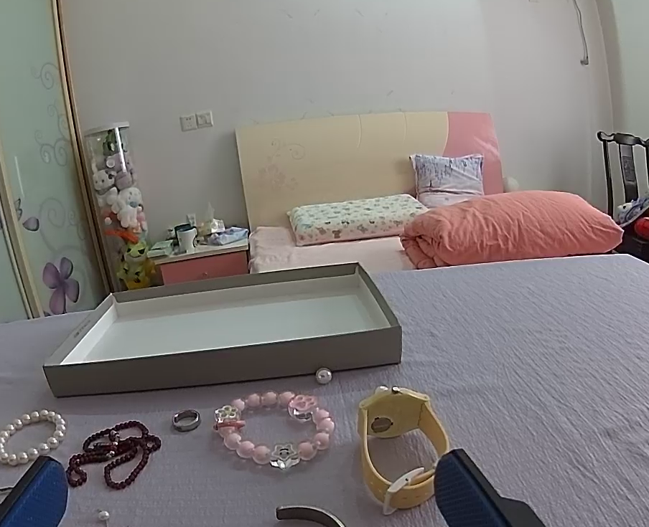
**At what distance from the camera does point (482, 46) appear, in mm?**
In camera coordinates, point (482, 46) has a depth of 2349 mm.

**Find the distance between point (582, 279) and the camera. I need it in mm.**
Measured from the camera, point (582, 279) is 535 mm away.

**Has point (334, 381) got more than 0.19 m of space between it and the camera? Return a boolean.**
true

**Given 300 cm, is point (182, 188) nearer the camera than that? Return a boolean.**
true

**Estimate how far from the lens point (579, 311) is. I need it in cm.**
Point (579, 311) appears at a camera distance of 43.7 cm.

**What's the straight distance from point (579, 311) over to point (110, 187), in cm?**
The Euclidean distance from point (579, 311) to point (110, 187) measures 218.8 cm.

